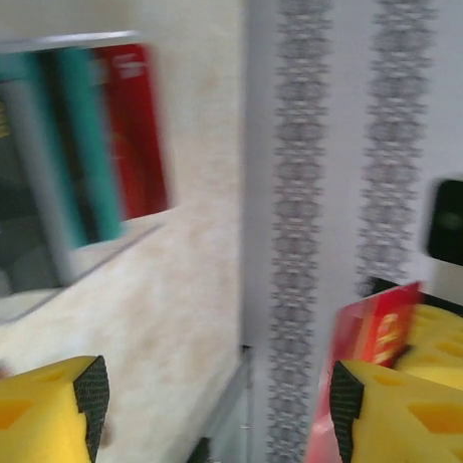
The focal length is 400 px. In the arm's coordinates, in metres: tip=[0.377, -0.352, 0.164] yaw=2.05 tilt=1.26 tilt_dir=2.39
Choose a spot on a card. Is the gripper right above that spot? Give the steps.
Card: pixel (378, 335)
Spot straight below the gripper: left of the image
Offset right in the image: about 0.038 m
Offset up in the image: about 0.002 m
Image right, in the arm's axes = (cos(yaw), sin(yaw)) = (cos(2.05), sin(2.05)) = (-0.461, 0.887)
Image up, in the arm's axes = (-sin(yaw), cos(yaw)) = (-0.887, -0.461)
Move = offset right * image right + offset up * image up = 0.038 * (-0.461, 0.887) + 0.002 * (-0.887, -0.461) = (-0.019, 0.033) m
Target = tip + move = (0.377, -0.352) + (-0.019, 0.033) = (0.358, -0.319) m
Distance to move = sqrt((-0.019)^2 + 0.033^2) = 0.038 m
Lined up (within 0.02 m)? 0.038 >= 0.02, so no
